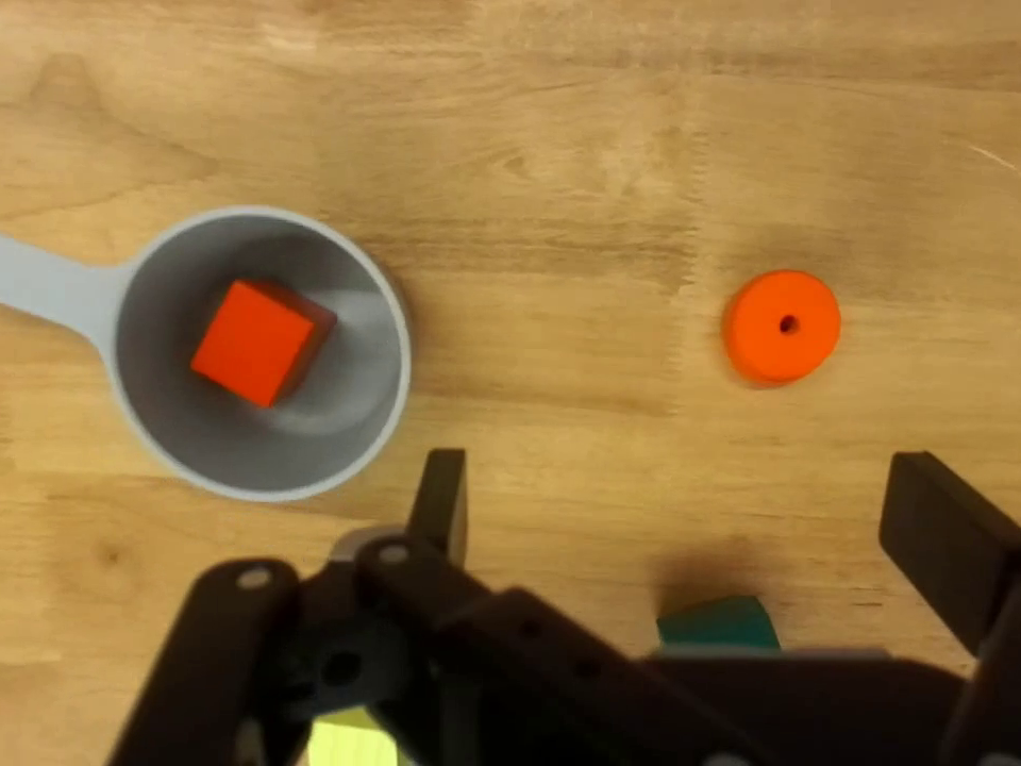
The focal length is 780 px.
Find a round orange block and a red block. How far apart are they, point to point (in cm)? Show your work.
Round orange block: at (785, 340), depth ≈ 26.5 cm
Red block: at (253, 340), depth ≈ 24.4 cm
Offset across the image ≈ 17.3 cm
Depth offset = 26.5 - 24.4 = 2.1 cm
Total distance = √(offset across the image² + depth offset²) = √(17.3² + 2.1²) = 17.4 cm
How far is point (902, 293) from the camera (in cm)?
28.3
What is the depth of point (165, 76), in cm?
26.6
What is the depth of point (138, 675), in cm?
30.3
